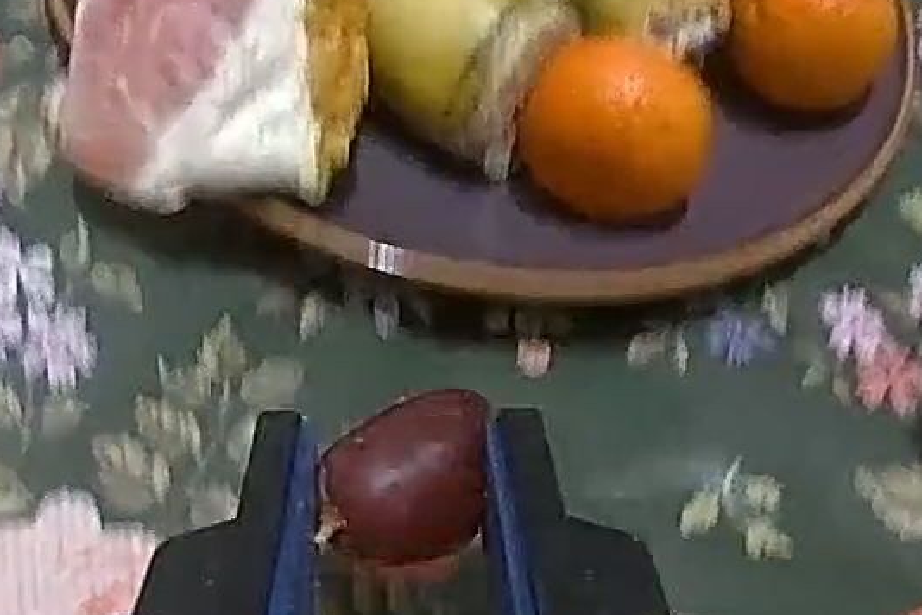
Prompt: If the robot visits the small orange at (620,118) first and then the cut pomelo, which way does it travel between them, left or right?
Response: left

Prompt: If you trim the photo inward from its right edge, which gets cut off first, the small orange at (620,118) or the cut pomelo?
Response: the small orange

Prompt: If a pan meant to centre the dark round plate at (783,180) went the right way but far too far, which edge of the view would the dark round plate at (783,180) drift toward, right or left?
Response: left

Prompt: Is the dark round plate at (783,180) closest to the left or right edge of the photo?
Response: right

